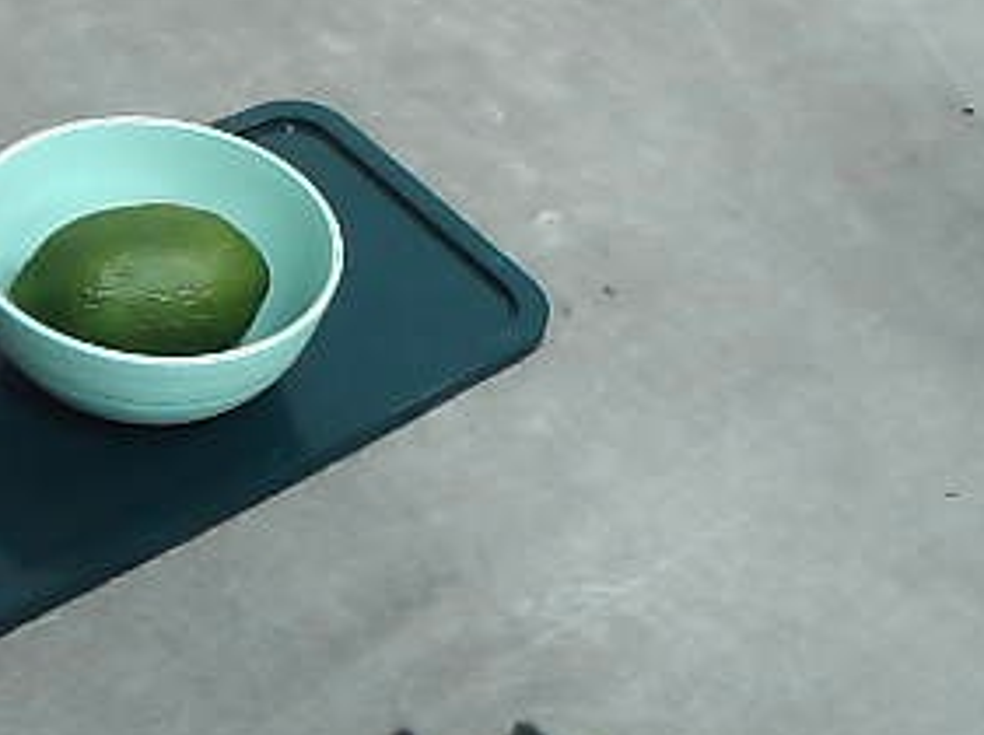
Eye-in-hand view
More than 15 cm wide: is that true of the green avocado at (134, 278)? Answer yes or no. No.
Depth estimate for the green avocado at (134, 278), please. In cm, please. Close to 51.0 cm.
